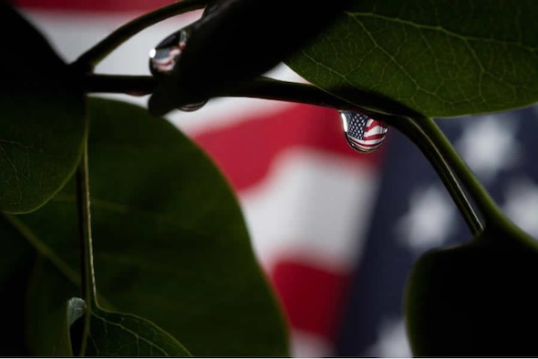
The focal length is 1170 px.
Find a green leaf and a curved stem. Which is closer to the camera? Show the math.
Green leaf: at (166, 238), depth ≈ 12.5 cm
Curved stem: at (399, 122), depth ≈ 8.8 cm
Compare the depths: 8.8 < 12.5
Closer to the camera: curved stem
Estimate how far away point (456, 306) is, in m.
0.083
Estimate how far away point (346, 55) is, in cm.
8.6
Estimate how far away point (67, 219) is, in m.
0.121
